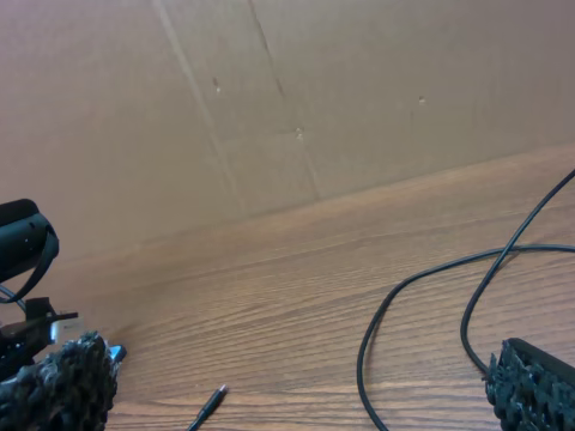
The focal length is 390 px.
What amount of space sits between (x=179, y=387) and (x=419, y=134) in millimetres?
451

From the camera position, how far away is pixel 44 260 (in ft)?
1.282

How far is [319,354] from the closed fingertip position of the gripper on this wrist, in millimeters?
270

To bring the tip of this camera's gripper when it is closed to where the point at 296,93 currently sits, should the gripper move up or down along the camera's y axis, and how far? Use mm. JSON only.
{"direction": "up", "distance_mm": 217}

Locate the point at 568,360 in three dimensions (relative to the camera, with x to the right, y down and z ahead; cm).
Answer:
(19.2, 10.0, 25.3)

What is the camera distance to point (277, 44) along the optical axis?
557 mm

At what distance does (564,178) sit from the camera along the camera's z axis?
421 millimetres

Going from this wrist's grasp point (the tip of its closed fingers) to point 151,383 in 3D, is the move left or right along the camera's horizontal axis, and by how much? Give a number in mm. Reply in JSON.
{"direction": "left", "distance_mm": 142}

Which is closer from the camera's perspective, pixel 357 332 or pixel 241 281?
pixel 357 332

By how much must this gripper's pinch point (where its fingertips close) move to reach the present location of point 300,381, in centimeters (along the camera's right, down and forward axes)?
(0.6, 10.7, 23.5)

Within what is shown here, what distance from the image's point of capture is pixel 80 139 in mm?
715

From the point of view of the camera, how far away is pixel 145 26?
0.593 meters

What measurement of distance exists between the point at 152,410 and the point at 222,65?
46.6cm

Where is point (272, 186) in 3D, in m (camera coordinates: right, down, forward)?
(-0.024, -0.050, 0.663)

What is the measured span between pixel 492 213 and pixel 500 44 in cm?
22.7

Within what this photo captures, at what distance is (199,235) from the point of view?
0.711 metres

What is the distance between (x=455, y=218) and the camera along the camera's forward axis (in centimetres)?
45.3

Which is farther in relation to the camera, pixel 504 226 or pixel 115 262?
pixel 115 262

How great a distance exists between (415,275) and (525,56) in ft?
1.096

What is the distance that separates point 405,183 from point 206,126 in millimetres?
332

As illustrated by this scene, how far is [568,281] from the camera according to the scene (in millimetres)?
310

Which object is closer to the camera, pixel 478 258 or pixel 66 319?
pixel 478 258

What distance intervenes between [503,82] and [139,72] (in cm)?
54.2

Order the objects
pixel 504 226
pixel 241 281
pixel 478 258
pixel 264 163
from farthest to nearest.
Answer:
pixel 264 163 → pixel 241 281 → pixel 504 226 → pixel 478 258

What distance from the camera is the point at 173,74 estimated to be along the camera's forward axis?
617 mm

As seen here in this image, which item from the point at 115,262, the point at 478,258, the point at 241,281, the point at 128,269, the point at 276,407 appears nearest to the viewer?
the point at 276,407

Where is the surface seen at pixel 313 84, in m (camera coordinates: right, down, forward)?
(0.039, -0.193, 0.569)
